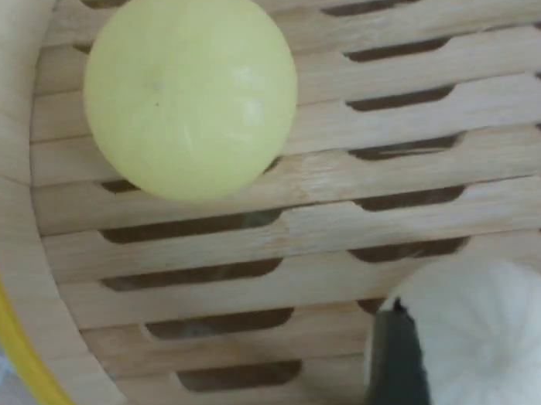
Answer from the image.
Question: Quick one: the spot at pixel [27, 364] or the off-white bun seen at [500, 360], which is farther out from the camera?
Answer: the spot at pixel [27, 364]

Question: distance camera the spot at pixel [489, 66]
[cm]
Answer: 18.0 centimetres

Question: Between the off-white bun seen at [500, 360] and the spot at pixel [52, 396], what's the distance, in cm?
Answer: 10.0 centimetres

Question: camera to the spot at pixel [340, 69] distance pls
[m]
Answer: 0.187 metres

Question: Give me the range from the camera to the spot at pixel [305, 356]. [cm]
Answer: 18.3 centimetres

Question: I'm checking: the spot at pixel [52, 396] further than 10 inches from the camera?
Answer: no

